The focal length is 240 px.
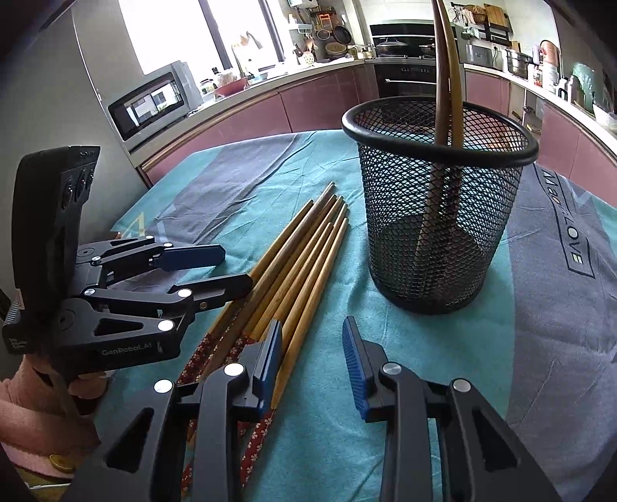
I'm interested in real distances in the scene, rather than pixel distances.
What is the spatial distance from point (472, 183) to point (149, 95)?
992mm

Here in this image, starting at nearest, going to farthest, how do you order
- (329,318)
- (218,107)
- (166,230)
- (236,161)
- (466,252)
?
(466,252), (329,318), (166,230), (236,161), (218,107)

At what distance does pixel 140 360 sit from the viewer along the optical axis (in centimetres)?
8.1

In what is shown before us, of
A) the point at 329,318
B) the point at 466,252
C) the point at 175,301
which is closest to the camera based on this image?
the point at 466,252

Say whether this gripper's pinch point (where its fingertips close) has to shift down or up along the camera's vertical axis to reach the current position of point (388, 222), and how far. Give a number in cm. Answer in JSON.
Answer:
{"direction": "up", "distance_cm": 5.6}

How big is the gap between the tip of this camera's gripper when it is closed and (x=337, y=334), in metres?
0.014

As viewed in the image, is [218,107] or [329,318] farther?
[218,107]

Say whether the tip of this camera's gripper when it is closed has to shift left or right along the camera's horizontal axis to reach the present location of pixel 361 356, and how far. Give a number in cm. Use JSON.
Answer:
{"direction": "right", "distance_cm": 1.9}

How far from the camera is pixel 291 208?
0.710 feet

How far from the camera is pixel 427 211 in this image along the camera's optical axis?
0.262ft

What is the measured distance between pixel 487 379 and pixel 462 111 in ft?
0.468

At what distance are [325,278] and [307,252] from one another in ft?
0.088

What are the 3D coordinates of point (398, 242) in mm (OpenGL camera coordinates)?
(40, 11, -103)

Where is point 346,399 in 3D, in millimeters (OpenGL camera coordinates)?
(18, -66, -105)

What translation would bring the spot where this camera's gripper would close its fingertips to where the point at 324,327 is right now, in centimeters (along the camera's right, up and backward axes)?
(0.7, 0.2, -0.5)

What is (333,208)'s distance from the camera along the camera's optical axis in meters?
0.193

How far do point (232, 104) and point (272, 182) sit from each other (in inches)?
28.16

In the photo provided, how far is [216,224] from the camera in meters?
0.229

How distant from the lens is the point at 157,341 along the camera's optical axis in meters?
0.085

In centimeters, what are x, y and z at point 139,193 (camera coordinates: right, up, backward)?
(-43.1, 18.6, -46.3)

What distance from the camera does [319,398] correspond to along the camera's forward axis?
0.108 m

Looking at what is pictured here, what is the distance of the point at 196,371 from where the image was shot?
12.3 centimetres

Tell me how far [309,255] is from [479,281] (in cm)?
11.4

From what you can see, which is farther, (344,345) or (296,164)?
(296,164)

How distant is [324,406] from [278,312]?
0.061 metres

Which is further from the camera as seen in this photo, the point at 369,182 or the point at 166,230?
the point at 166,230

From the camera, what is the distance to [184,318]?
107mm
